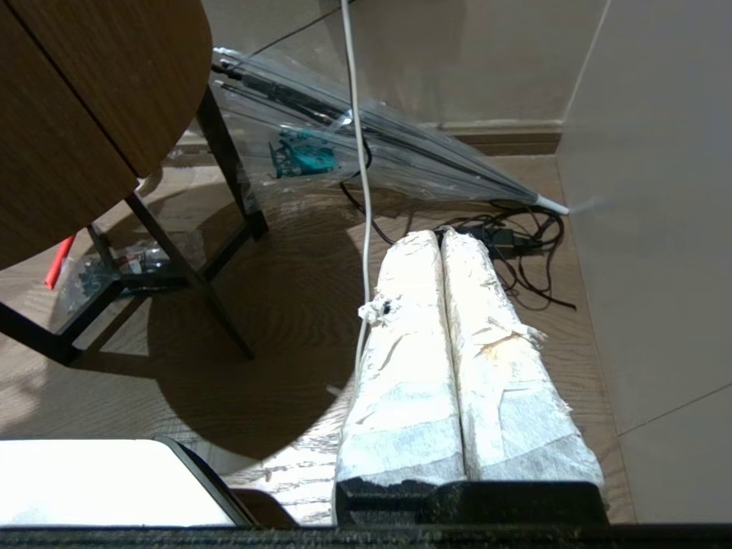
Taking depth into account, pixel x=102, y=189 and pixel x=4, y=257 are seventy-five millimetres apart.
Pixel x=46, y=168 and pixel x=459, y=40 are five hundred thirty-four millimetres apart.
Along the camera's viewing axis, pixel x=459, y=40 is six hundred fifty-four millimetres out.
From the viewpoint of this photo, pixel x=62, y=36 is two hundred sixty-six millimetres away.
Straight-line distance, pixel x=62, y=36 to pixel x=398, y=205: six hundred seventy-eight millimetres.
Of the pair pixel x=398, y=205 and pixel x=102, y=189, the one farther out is pixel x=398, y=205.
